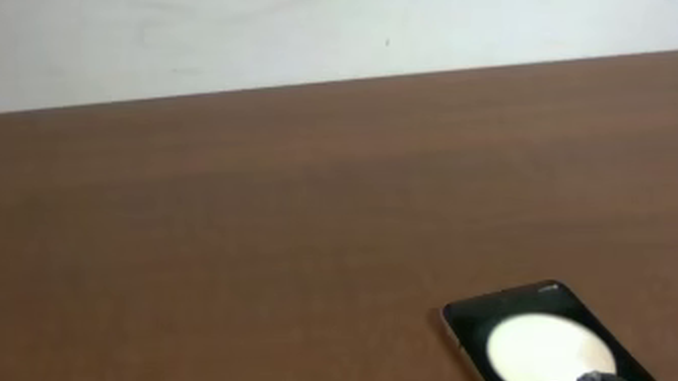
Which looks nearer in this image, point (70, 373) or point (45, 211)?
point (70, 373)

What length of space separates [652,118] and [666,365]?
10.89 inches

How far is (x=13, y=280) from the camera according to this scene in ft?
1.271

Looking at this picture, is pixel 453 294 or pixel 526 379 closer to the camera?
pixel 526 379

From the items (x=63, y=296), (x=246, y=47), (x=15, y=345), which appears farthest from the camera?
(x=246, y=47)

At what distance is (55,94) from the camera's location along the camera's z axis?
23.52 inches

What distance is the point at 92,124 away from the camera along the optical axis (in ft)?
1.863

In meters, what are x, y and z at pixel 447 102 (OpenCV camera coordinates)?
(0.093, -0.077, 0.585)

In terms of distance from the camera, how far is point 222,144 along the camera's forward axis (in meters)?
0.530

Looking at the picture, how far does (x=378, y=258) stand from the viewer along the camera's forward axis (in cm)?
40.1

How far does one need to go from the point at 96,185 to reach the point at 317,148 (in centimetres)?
17.2

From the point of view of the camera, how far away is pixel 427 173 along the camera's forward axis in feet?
1.588

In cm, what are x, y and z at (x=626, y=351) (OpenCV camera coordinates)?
(13.6, 7.7, 32.9)

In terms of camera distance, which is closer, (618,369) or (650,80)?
(618,369)

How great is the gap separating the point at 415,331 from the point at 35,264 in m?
0.237

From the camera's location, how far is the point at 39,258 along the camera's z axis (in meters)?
0.405

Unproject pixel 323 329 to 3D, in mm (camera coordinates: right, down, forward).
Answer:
(-9, 73, 349)

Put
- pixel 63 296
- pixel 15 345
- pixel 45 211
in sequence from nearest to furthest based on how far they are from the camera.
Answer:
pixel 15 345, pixel 63 296, pixel 45 211

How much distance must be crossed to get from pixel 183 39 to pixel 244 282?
0.294m

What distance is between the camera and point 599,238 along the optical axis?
16.29 inches

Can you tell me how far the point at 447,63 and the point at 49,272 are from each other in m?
0.413

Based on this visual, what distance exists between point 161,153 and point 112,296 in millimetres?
173

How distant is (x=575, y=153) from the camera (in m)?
0.502
